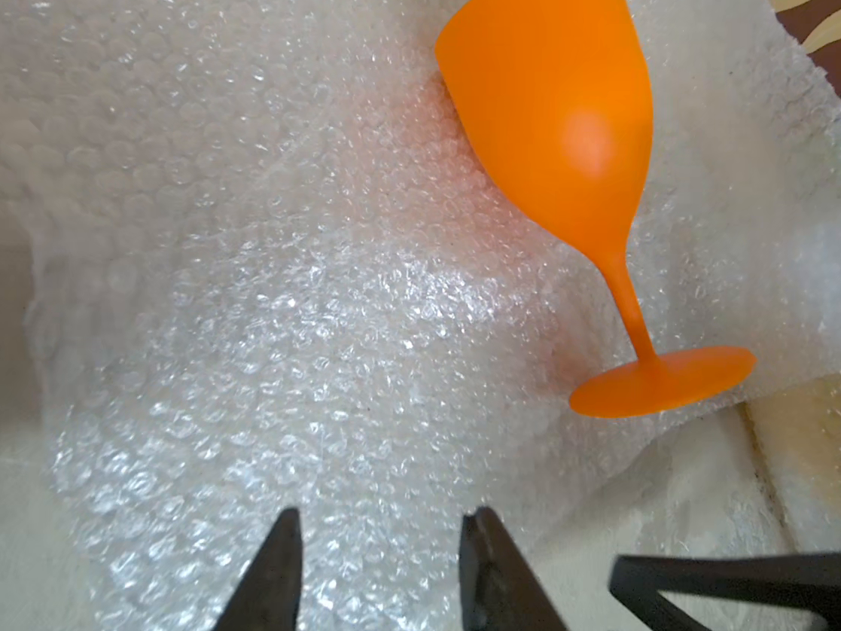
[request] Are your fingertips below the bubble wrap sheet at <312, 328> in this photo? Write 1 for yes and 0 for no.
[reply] 1
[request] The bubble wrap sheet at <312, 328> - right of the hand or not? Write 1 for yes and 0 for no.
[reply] 0
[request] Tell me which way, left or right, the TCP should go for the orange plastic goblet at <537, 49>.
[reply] right
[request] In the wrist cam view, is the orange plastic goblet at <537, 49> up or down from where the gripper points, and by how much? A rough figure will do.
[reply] 6 cm up
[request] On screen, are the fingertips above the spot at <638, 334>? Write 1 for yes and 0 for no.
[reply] 0
